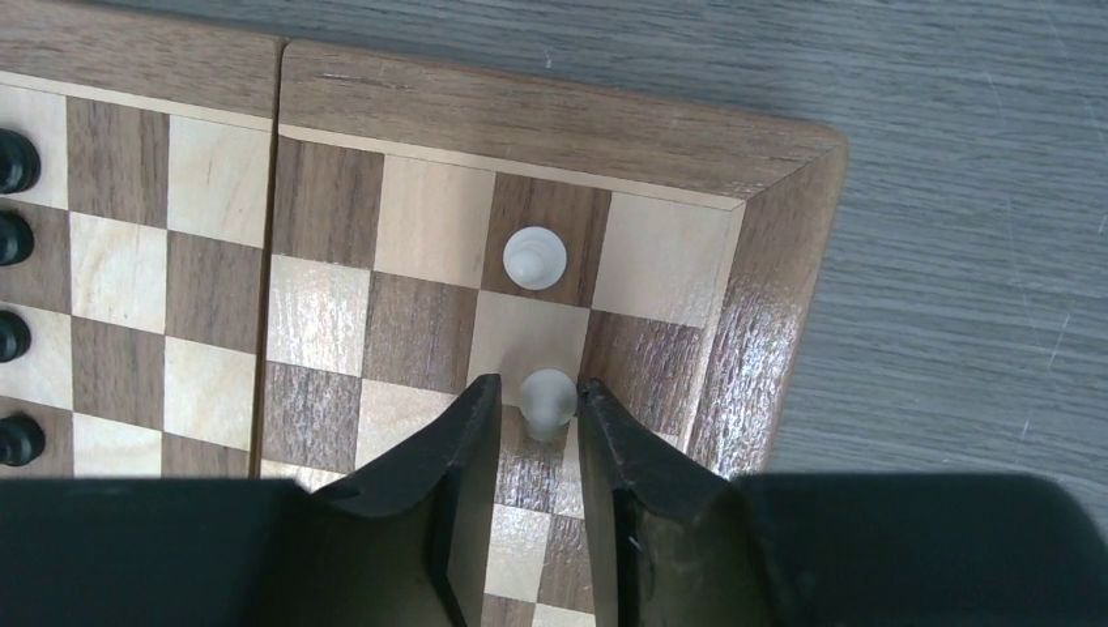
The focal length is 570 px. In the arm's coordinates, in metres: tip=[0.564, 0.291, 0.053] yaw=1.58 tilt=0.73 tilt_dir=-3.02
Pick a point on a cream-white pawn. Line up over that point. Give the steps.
Cream-white pawn: pixel (548, 391)
Going straight down, the gripper lands at: (535, 389)
Gap right in the image ~ 0.003 m
Gap up in the image ~ 0.000 m
Image right, in the arm's axes = (cos(yaw), sin(yaw)) = (cos(1.58), sin(1.58)) = (-0.009, 1.000)
Image up, in the arm's axes = (-sin(yaw), cos(yaw)) = (-1.000, -0.009)
Move = gap right * image right + gap up * image up = 0.003 * (-0.009, 1.000) + 0.000 * (-1.000, -0.009) = (0.000, 0.003) m
New position = tip + move = (0.564, 0.291) + (0.000, 0.003) = (0.564, 0.294) m
Length of the move = sqrt(0.000**2 + 0.003**2) = 0.003 m
Lined up before moving (within 0.02 m)? 0.003 < 0.02, so yes
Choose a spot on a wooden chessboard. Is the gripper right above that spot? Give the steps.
Wooden chessboard: pixel (263, 332)
Going straight down, the gripper lands at: (535, 389)
Gap right in the image ~ -0.079 m
Gap up in the image ~ 0.013 m
Image right, in the arm's axes = (cos(yaw), sin(yaw)) = (cos(1.58), sin(1.58)) = (-0.009, 1.000)
Image up, in the arm's axes = (-sin(yaw), cos(yaw)) = (-1.000, -0.009)
Move = gap right * image right + gap up * image up = -0.079 * (-0.009, 1.000) + 0.013 * (-1.000, -0.009) = (-0.012, -0.079) m
New position = tip + move = (0.564, 0.291) + (-0.012, -0.079) = (0.552, 0.212) m
Length of the move = sqrt((-0.012)**2 + (-0.079)**2) = 0.080 m
Lined up (within 0.02 m)? 0.080 >= 0.02, so no
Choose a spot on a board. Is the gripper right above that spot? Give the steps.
Board: pixel (140, 92)
Going straight down, the gripper lands at: (535, 389)
Gap right in the image ~ -0.105 m
Gap up in the image ~ 0.078 m
Image right, in the arm's axes = (cos(yaw), sin(yaw)) = (cos(1.58), sin(1.58)) = (-0.009, 1.000)
Image up, in the arm's axes = (-sin(yaw), cos(yaw)) = (-1.000, -0.009)
Move = gap right * image right + gap up * image up = -0.105 * (-0.009, 1.000) + 0.078 * (-1.000, -0.009) = (-0.077, -0.106) m
New position = tip + move = (0.564, 0.291) + (-0.077, -0.106) = (0.487, 0.185) m
Length of the move = sqrt((-0.077)**2 + (-0.106)**2) = 0.131 m
Lined up (within 0.02 m)? 0.131 >= 0.02, so no
